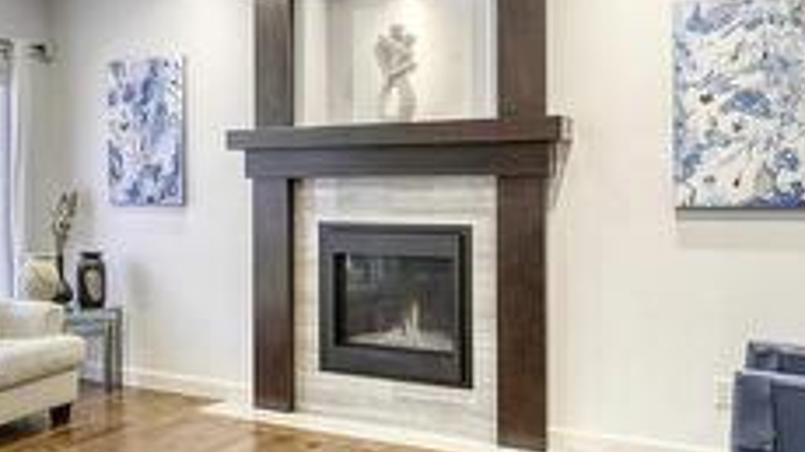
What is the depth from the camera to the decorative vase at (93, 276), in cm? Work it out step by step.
Edge pixels: (91, 250), (91, 309)
True size parallel to the image plane ≈ 37.7 cm
Size in the image = 309 − 250 = 59 px
Focal length ≈ 880 px
Depth = focal length × true size ÷ size in the image = 880 × 37.7 ÷ 59 = 562.3 cm
